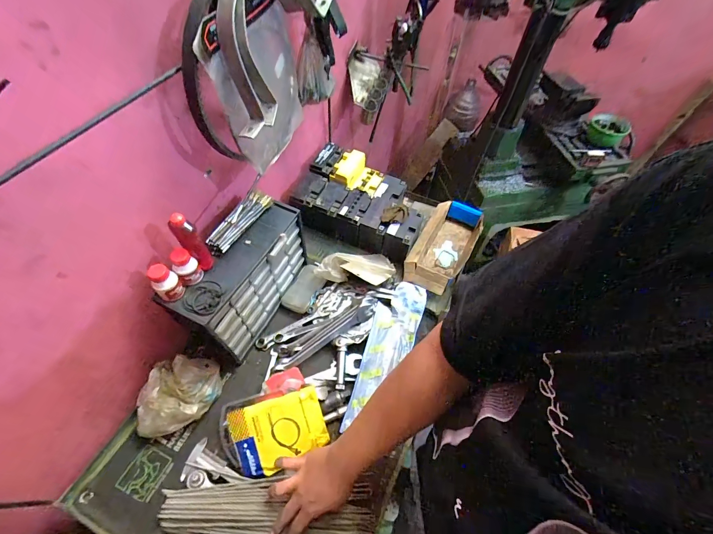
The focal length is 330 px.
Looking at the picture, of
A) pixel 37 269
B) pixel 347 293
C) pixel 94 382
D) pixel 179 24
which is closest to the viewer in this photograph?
pixel 37 269

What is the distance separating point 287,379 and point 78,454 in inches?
14.88

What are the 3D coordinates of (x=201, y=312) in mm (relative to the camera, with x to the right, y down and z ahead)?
(-262, 77, 557)

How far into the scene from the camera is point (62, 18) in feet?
1.169

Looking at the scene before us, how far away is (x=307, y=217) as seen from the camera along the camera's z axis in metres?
0.889

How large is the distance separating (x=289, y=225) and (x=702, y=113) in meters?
1.969

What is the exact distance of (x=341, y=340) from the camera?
72.0cm

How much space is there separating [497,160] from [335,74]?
0.676 m

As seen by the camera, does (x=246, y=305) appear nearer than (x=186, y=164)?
No

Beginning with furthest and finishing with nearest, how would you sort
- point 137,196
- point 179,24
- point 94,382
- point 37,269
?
1. point 94,382
2. point 137,196
3. point 179,24
4. point 37,269

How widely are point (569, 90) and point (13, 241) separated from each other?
4.744ft

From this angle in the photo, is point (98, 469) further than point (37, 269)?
Yes

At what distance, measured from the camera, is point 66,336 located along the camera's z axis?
50.8 cm

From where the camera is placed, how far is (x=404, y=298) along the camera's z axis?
2.527 ft

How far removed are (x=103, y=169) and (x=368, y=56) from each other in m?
0.721

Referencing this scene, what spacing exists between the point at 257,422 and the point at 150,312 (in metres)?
0.293

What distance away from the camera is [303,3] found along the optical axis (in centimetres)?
55.0

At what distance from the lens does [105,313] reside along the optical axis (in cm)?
55.0

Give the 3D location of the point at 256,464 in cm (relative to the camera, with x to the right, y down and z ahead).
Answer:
(-18.0, 35.6, 59.5)

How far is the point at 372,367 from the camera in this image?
0.682 meters

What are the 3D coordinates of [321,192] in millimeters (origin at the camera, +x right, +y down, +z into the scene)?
(-94, -198, 877)

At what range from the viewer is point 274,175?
1038 mm

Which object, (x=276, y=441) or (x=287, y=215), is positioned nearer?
(x=276, y=441)
